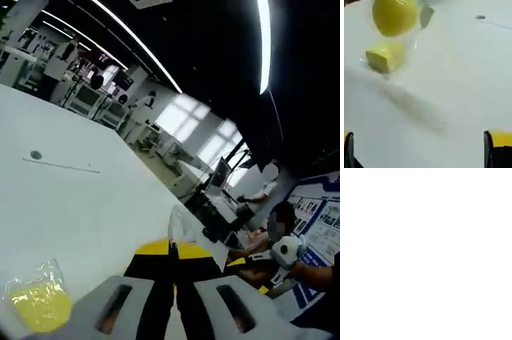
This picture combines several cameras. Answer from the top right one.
- Find the depth of the spot at pixel (386, 108).
- 31.8cm
- So how far away from us is the spot at pixel (408, 123) in this picture?
- 28.8cm
- Estimate the camera's range to the spot at pixel (510, 90).
- 32.1cm
- Is the spot at pixel (420, 79) nearer than 20cm to the camera or not? (yes/no)
- no
- The spot at pixel (462, 88) — depth?
- 34.0cm
- What is the depth value of the spot at pixel (488, 53)?
- 42.5cm
- What's the distance to the spot at pixel (350, 40) from the camera position?
- 55.4cm
